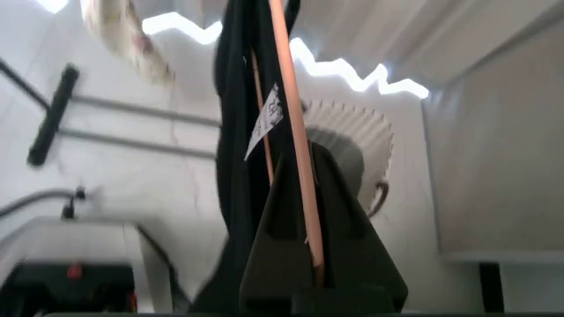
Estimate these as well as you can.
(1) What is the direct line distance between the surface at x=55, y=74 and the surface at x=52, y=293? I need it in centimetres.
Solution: 83.7
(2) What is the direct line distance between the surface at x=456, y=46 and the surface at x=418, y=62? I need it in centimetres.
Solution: 15.9
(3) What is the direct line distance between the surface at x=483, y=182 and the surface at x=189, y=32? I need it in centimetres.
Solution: 142.4
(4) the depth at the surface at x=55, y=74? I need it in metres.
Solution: 1.097
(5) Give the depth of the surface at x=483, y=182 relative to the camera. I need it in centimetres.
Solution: 115.9
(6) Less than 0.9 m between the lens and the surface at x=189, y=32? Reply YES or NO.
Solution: NO
